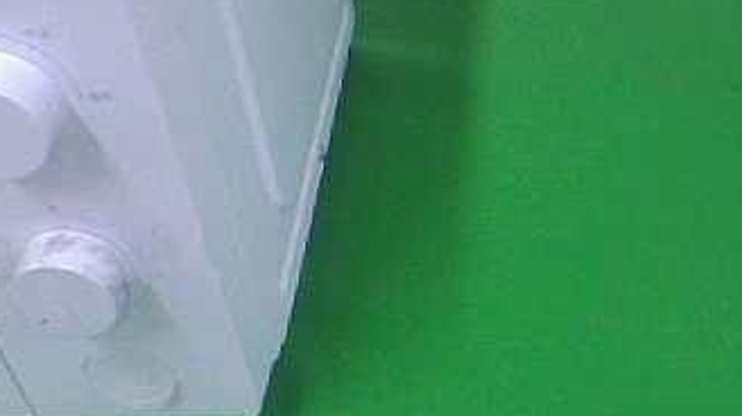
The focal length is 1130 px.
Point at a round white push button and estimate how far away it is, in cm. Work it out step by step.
Position in the image: (132, 378)
Edge pixels: (89, 380), (175, 380)
Size in the image = 175 − 89 = 86 px
Actual size ≈ 3.2 cm
Depth = focal length × actual size ÷ size in the image = 1130 × 3.2 ÷ 86 = 42.0 cm
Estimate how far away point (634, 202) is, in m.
0.53
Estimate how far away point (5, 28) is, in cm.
31.1
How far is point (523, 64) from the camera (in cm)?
60.8
